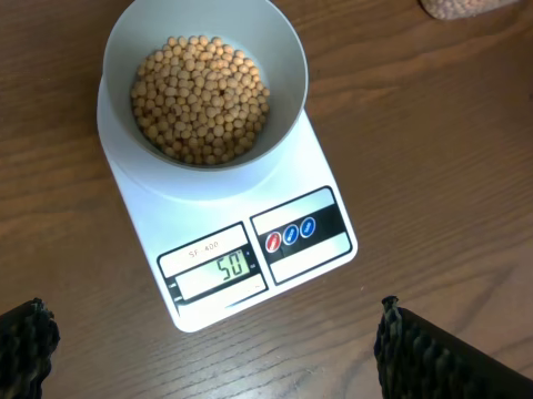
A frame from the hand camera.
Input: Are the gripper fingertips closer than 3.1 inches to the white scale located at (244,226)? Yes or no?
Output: No
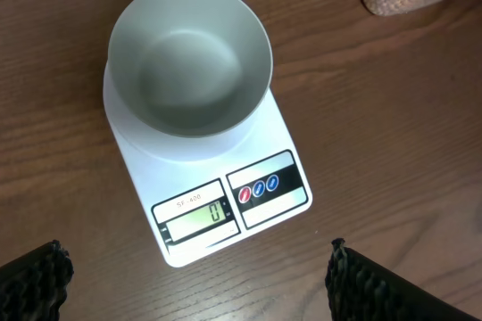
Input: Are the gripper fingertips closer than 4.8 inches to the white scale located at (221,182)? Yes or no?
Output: No
